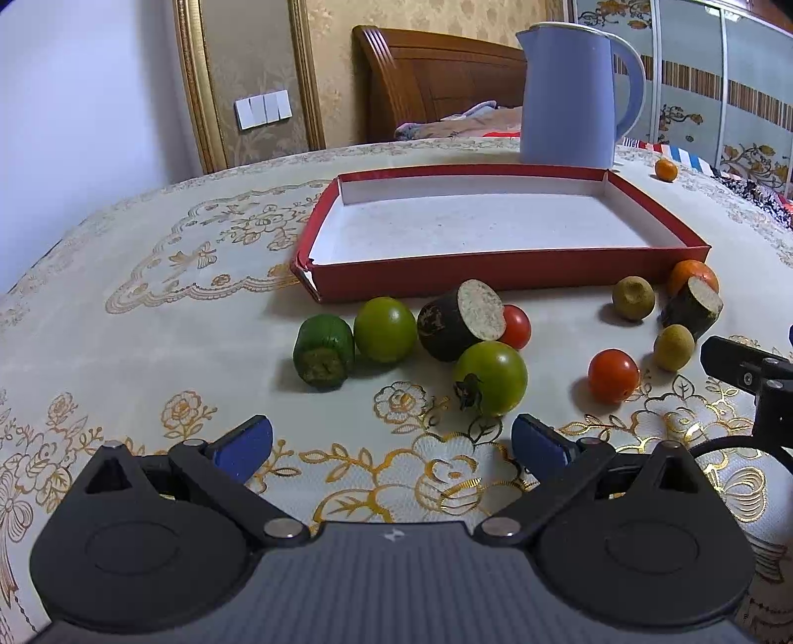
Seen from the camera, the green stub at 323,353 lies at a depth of 7.0 inches.
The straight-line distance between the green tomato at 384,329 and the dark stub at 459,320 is 1.5 inches.
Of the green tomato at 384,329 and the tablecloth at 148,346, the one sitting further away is the tablecloth.
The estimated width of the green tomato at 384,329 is 1.3 inches.
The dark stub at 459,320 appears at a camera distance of 6.6 inches.
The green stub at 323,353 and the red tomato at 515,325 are 3.9 inches apart.
